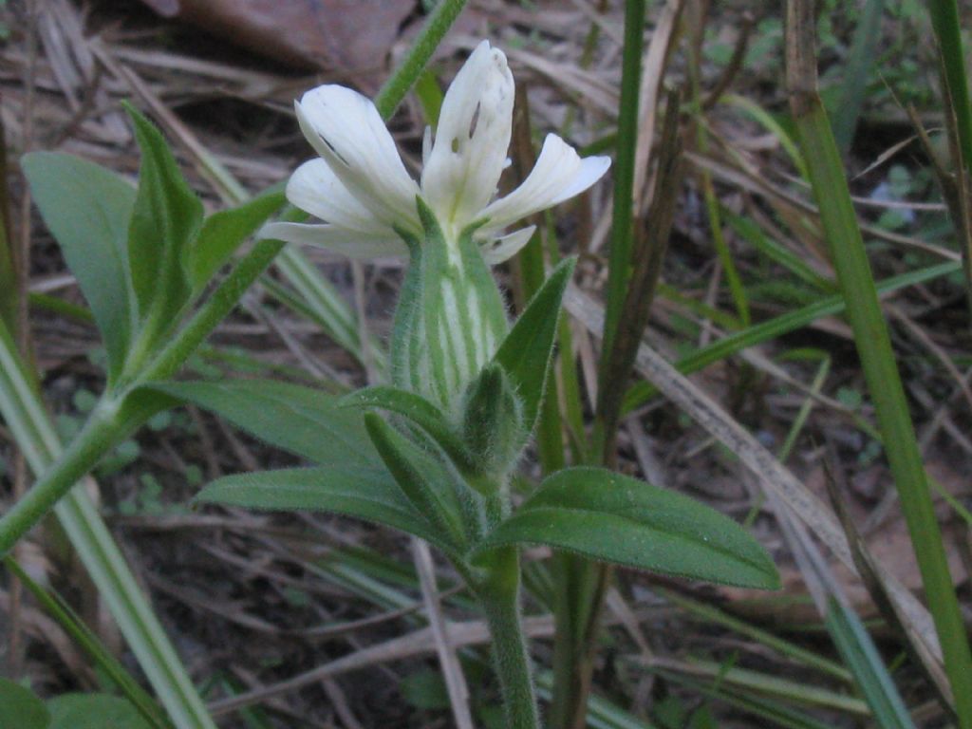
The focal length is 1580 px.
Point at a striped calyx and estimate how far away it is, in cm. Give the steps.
Pixel: (445, 314)
Endpoints: (423, 201), (443, 409)
Span in pixels = √((443 − 423)² + (409 − 201)²) = 209 px
Actual span ≈ 1.8 cm
Distance from the camera = focal length × actual span ÷ span in pixels = 1580 × 1.8 ÷ 209 = 13.6 cm
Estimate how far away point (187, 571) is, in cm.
20.3
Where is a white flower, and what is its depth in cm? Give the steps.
Pixel: (447, 172)
Endpoints: (287, 187), (607, 158)
Span in pixels = √((607 − 287)² + (187 − 158)²) = 321 px
Actual span ≈ 2.8 cm
Distance from the camera = focal length × actual span ÷ span in pixels = 1580 × 2.8 ÷ 321 = 13.8 cm
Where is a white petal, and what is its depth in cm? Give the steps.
Pixel: (471, 138)
Endpoints: (449, 224), (494, 48)
Span in pixels = √((494 − 449)² + (224 − 48)²) = 182 px
Actual span ≈ 1.6 cm
Distance from the camera = focal length × actual span ÷ span in pixels = 1580 × 1.6 ÷ 182 = 13.9 cm
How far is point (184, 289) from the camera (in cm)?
15.8
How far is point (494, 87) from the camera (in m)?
0.136
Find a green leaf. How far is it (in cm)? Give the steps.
Pixel: (636, 529)
Endpoints: (522, 505), (773, 564)
Span in pixels = √((773 − 522)² + (564 − 505)²) = 258 px
Actual span ≈ 2.1 cm
Distance from the camera = focal length × actual span ÷ span in pixels = 1580 × 2.1 ÷ 258 = 12.9 cm
